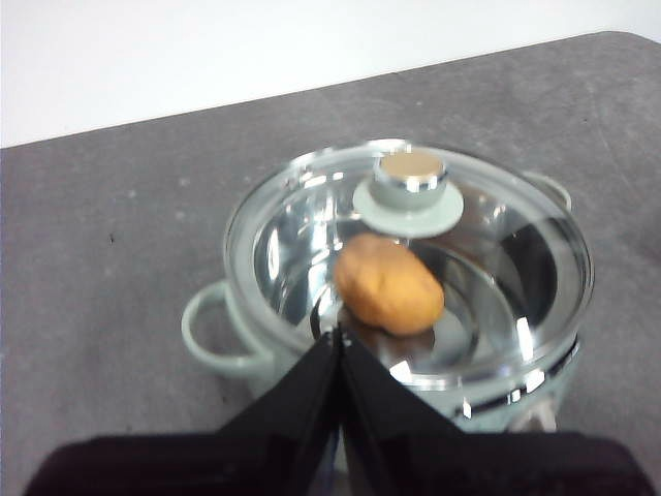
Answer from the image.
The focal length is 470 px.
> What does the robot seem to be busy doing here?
Putting on or lifting off a pot's lid
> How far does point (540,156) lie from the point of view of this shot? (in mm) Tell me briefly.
Looking through the camera, point (540,156) is about 629 millimeters away.
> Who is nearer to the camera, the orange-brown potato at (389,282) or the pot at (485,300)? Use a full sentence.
Of the orange-brown potato at (389,282) and the pot at (485,300), the one in front from the camera's view is the orange-brown potato.
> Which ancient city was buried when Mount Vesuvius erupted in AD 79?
Pompeii
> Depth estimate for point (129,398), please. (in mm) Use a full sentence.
Relative to the camera, point (129,398) sits at a depth of 398 millimeters.
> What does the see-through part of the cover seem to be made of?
It seems to be made of clear glass or plastic.
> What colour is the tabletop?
Dark grey
